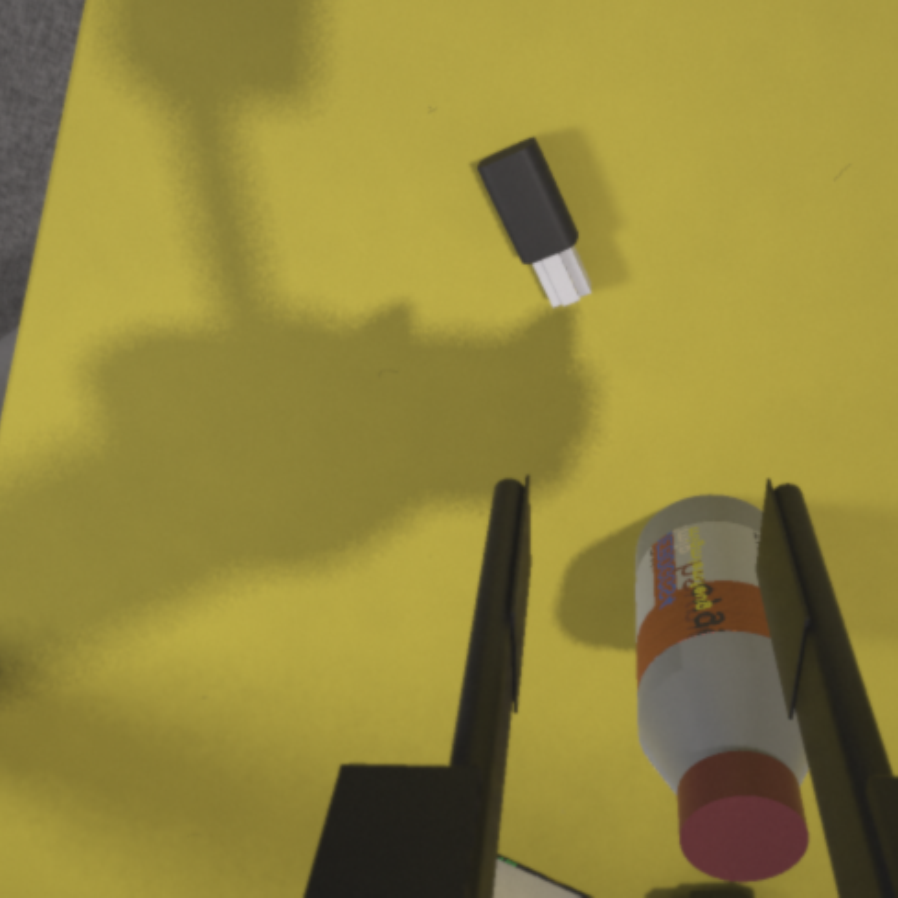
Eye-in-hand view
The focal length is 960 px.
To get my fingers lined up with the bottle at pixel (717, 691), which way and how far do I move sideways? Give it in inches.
0.9 to the right
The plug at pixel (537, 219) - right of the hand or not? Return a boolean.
false
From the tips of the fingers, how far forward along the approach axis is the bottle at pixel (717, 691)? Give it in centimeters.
4.3
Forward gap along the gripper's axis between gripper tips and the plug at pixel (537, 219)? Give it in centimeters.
11.6
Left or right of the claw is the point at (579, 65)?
left
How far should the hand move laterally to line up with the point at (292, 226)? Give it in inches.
3.7 to the left
